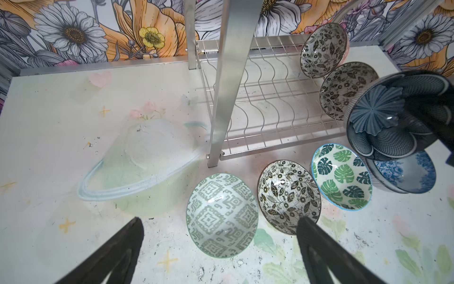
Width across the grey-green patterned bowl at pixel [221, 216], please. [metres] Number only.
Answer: 0.120
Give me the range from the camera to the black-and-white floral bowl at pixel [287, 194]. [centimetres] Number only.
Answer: 32.9
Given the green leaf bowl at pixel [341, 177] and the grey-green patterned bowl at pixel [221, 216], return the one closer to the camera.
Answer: grey-green patterned bowl
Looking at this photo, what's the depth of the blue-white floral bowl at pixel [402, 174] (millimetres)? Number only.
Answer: 338
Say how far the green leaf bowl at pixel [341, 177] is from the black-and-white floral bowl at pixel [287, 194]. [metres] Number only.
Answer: 0.133
